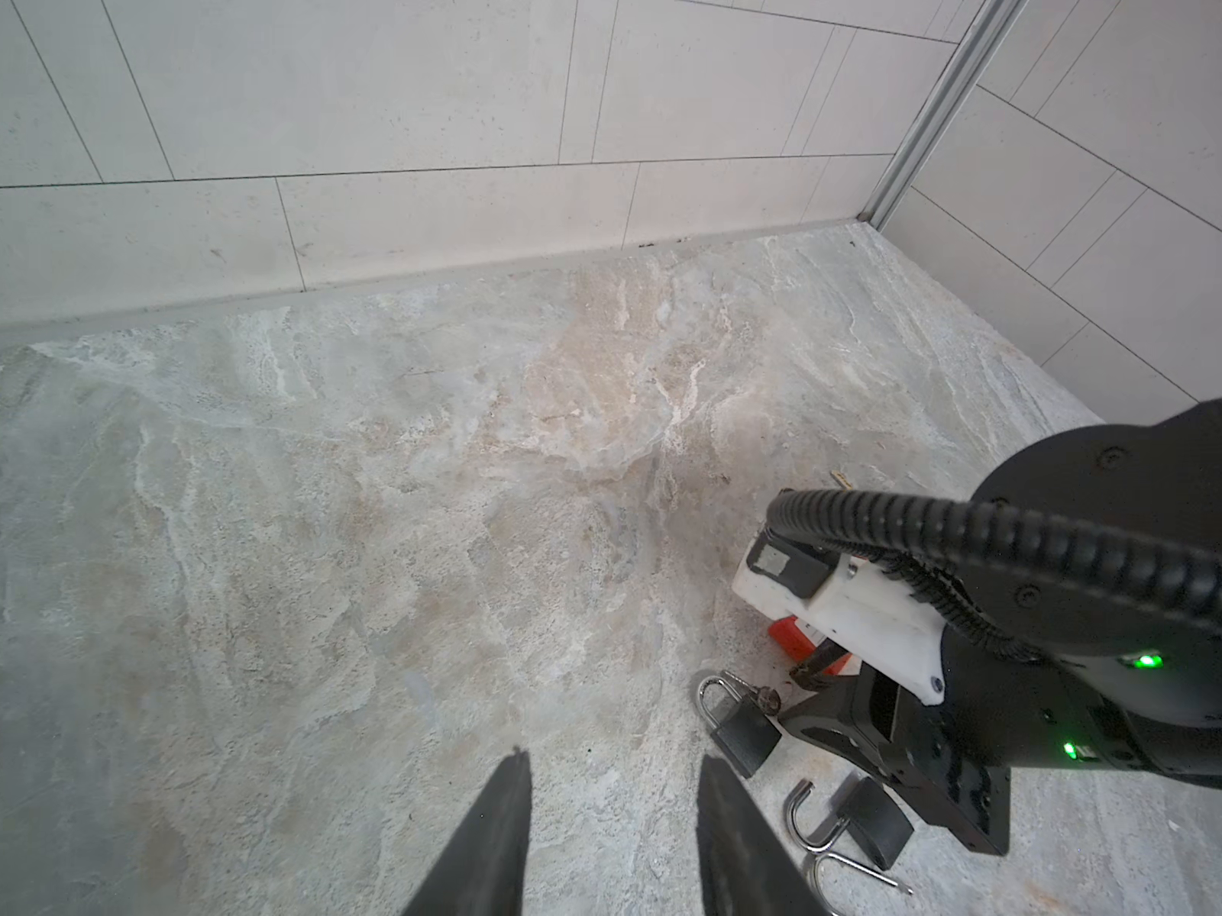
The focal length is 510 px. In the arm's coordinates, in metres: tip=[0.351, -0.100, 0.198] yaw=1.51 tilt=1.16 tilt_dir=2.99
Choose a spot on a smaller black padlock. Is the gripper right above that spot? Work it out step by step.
Smaller black padlock: pixel (748, 736)
Spot straight below the gripper: (520, 874)
Gap right in the picture ≈ 0.119 m
Gap up in the picture ≈ 0.058 m
Picture right, in the arm's axes = (cos(yaw), sin(yaw)) = (cos(1.51), sin(1.51)) = (0.061, 0.998)
Picture up, in the arm's axes = (-sin(yaw), cos(yaw)) = (-0.998, 0.061)
Move = gap right × picture right + gap up × picture up = 0.119 × (0.061, 0.998) + 0.058 × (-0.998, 0.061) = (-0.051, 0.122) m
New position = tip + move = (0.351, -0.100) + (-0.051, 0.122) = (0.300, 0.022) m
Length of the move = √((-0.051)² + 0.122²) = 0.132 m
Lined up (within 0.02 m)? 0.132 ≥ 0.02, so no
